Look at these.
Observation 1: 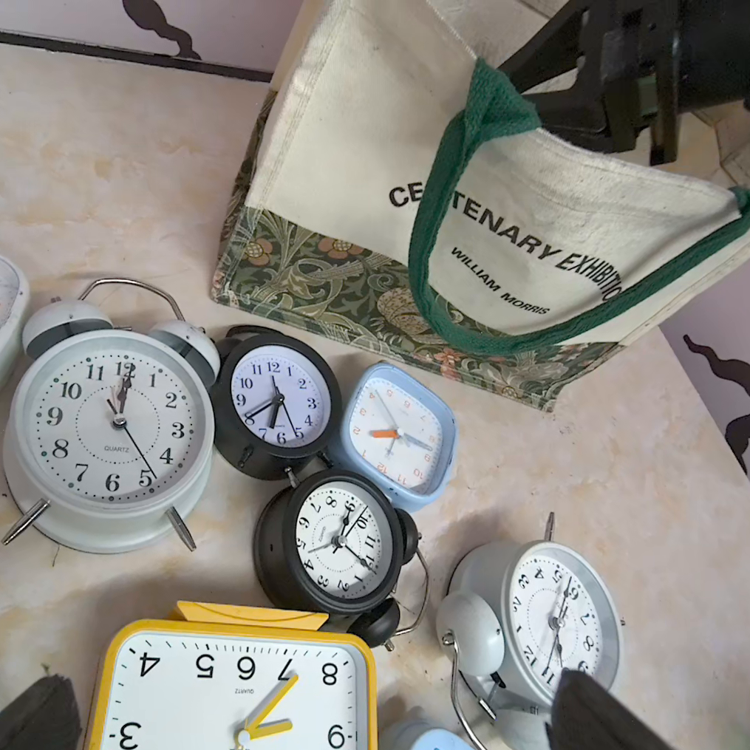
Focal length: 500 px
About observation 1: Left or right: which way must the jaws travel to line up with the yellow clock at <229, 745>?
Left.
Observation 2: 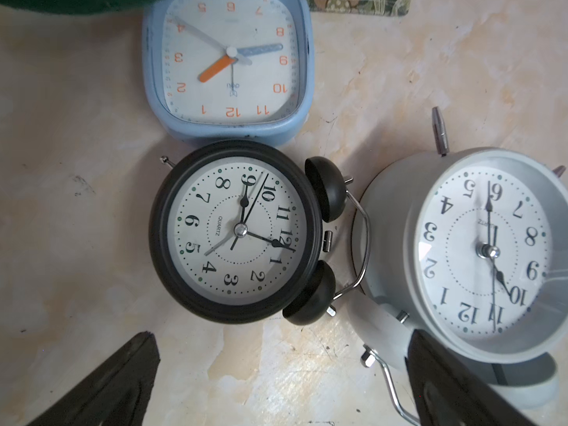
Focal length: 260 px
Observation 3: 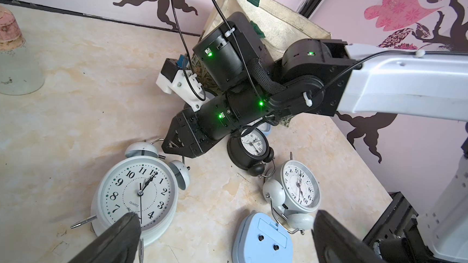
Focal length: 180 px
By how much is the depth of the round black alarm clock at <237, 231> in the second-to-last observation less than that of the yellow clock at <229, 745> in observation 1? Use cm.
11.8 cm.
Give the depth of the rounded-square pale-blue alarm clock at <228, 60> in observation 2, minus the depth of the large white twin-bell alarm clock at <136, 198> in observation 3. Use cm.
-10.2 cm.
